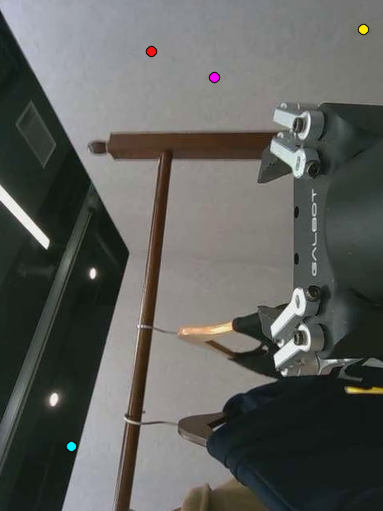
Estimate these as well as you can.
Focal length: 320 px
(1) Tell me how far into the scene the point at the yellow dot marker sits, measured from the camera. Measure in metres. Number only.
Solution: 1.07
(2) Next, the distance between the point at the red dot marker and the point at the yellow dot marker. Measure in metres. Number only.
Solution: 0.76
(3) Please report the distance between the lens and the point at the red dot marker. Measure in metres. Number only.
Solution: 1.23
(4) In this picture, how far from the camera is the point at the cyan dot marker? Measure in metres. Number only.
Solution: 4.07
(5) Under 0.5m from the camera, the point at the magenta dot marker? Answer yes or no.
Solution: No
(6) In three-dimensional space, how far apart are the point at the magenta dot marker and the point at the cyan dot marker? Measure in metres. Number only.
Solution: 4.55
